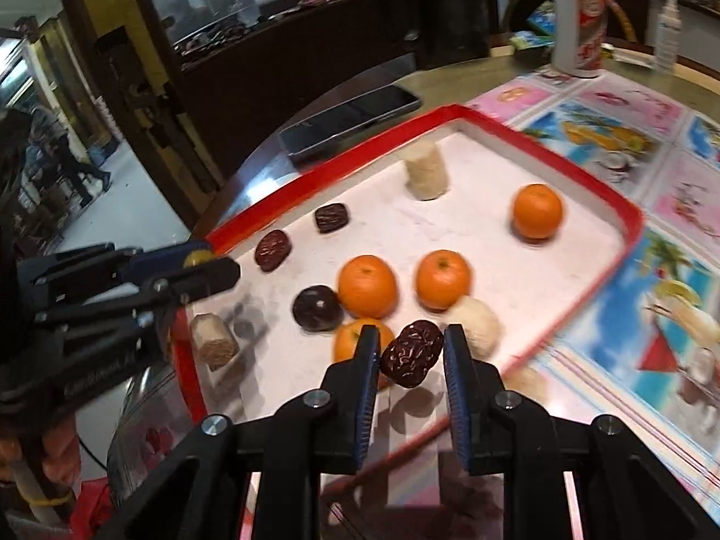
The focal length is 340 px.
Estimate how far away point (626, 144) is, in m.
0.281
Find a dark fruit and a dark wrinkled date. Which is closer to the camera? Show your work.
Dark fruit: at (317, 311), depth: about 18.3 cm
Dark wrinkled date: at (408, 358), depth: about 11.2 cm
Compare the depths: 11.2 < 18.3
Closer to the camera: dark wrinkled date
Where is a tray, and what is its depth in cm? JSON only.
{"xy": [533, 287], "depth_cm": 19.6}
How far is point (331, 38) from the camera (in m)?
1.065
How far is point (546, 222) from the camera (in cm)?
19.8
